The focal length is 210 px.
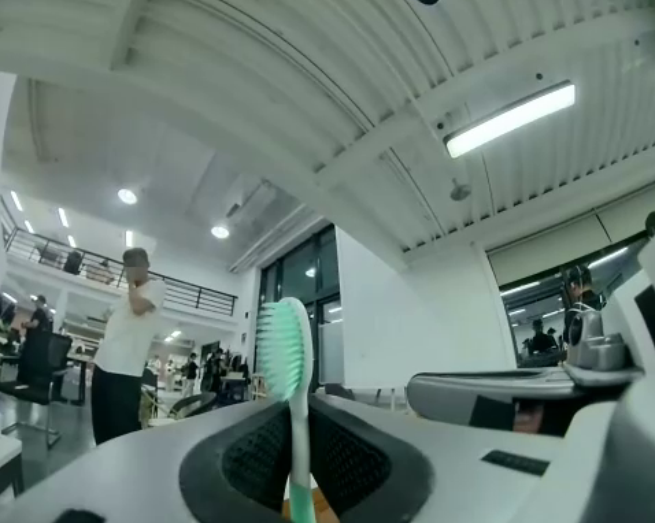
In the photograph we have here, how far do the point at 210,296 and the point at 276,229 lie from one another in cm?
297.1

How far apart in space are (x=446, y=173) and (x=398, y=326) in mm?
2027

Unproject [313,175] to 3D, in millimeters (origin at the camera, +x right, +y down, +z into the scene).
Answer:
(-114, -756, 1783)

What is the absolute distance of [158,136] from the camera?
10.939 feet

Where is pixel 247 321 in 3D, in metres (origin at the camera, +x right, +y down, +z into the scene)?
(-2.304, 1.702, 5.470)

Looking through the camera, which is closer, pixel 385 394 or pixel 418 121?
pixel 418 121

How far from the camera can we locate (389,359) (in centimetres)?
269.6

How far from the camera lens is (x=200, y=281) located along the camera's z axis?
18.436 ft

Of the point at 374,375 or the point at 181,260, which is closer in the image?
the point at 374,375

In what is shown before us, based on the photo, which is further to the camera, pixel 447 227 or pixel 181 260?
pixel 181 260

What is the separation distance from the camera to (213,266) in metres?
6.139

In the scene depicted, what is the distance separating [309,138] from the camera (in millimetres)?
1563

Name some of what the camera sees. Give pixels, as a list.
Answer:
- toothbrush (285,342)

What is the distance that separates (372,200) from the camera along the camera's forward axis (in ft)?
7.161

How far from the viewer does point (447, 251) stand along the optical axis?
2.765m

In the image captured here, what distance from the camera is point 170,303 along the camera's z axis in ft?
15.162

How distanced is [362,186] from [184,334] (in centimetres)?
652.9

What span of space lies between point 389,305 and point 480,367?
1.470 m
